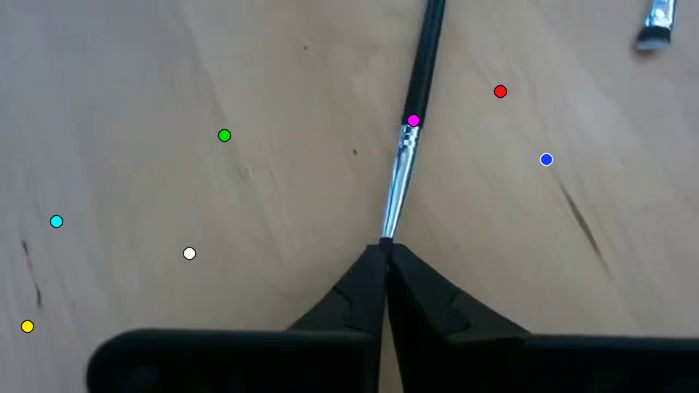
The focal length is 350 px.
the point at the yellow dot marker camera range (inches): 3.4
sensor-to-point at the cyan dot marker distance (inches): 3.7
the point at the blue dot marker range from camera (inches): 4.7
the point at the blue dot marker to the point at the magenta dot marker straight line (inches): 1.9
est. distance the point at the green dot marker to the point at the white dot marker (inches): 1.4
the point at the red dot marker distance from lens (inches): 4.8
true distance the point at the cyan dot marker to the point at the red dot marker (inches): 5.6
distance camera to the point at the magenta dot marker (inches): 4.5
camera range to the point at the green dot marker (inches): 4.2
